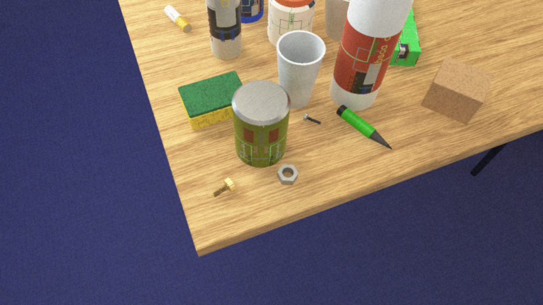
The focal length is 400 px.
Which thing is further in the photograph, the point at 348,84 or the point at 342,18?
the point at 342,18

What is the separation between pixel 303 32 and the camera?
0.570 meters

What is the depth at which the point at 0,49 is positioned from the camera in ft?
6.418

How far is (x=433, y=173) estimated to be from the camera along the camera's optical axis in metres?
1.660

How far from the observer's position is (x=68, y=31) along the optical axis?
2.041 m

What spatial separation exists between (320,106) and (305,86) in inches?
2.59

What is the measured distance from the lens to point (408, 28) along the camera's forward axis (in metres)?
0.689

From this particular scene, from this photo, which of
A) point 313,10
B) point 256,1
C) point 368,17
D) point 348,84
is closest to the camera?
point 368,17

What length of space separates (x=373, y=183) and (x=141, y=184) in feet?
4.013

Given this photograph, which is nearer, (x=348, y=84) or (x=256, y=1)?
(x=348, y=84)

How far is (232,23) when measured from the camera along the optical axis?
2.021 ft

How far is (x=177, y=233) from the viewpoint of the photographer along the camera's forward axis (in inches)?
58.45

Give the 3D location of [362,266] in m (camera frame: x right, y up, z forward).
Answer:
(0.329, -0.415, 1.441)

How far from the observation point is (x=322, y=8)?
765 millimetres

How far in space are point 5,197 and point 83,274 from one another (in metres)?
0.473

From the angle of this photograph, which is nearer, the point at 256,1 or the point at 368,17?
the point at 368,17

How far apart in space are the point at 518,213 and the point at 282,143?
1.437m

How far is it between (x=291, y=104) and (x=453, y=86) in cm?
24.2

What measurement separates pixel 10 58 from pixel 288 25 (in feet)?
6.033

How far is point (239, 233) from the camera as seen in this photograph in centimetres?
51.8

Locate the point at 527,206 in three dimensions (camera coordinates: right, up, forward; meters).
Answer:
(1.028, -0.215, 1.595)

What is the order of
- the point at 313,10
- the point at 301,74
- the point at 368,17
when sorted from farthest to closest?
the point at 313,10 > the point at 301,74 > the point at 368,17

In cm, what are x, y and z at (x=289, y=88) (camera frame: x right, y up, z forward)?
(2.7, 9.5, 58.6)
